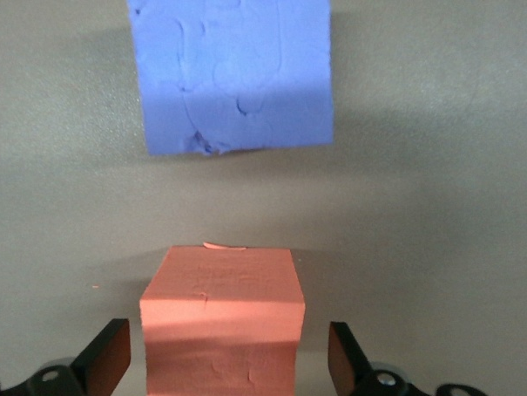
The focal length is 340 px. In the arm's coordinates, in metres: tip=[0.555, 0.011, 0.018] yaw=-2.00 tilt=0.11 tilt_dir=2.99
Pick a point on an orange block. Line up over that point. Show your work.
Orange block: at (222, 331)
Going straight down, the gripper lands at: (229, 340)
Gap right in the image ≈ -0.001 m
Gap up in the image ≈ 0.026 m
Image right, in the arm's axes = (cos(yaw), sin(yaw)) = (cos(-2.00), sin(-2.00)) = (-0.416, -0.909)
Image up, in the arm's axes = (-sin(yaw), cos(yaw)) = (0.909, -0.416)
Move = gap right · image right + gap up · image up = -0.001 · (-0.416, -0.909) + 0.026 · (0.909, -0.416) = (0.024, -0.010) m
Target = tip + move = (0.555, 0.011) + (0.024, -0.010) = (0.579, 0.001) m
Length of the move = √(0.024² + (-0.010)²) = 0.026 m
Lined up before the move (within 0.02 m)? 0.026 ≥ 0.02, so no
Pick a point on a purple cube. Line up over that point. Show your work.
Purple cube: at (231, 74)
Going straight down, the gripper lands at: (229, 340)
Gap right in the image ≈ 0.005 m
Gap up in the image ≈ 0.113 m
Image right, in the arm's axes = (cos(yaw), sin(yaw)) = (cos(-2.00), sin(-2.00)) = (-0.416, -0.909)
Image up, in the arm's axes = (-sin(yaw), cos(yaw)) = (0.909, -0.416)
Move = gap right · image right + gap up · image up = 0.005 · (-0.416, -0.909) + 0.113 · (0.909, -0.416) = (0.101, -0.052) m
Target = tip + move = (0.555, 0.011) + (0.101, -0.052) = (0.656, -0.041) m
Length of the move = √(0.101² + (-0.052)²) = 0.114 m
Lined up before the move (within 0.02 m)? 0.114 ≥ 0.02, so no
